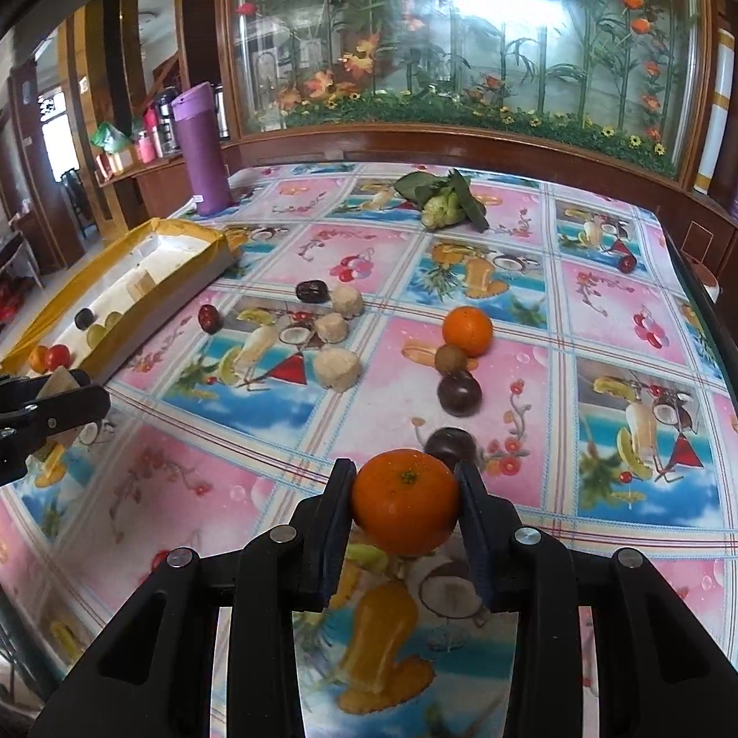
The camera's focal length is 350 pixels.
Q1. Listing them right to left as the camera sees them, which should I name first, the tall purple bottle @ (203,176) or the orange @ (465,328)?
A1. the orange

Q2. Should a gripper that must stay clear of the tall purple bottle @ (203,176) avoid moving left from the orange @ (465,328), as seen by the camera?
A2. yes

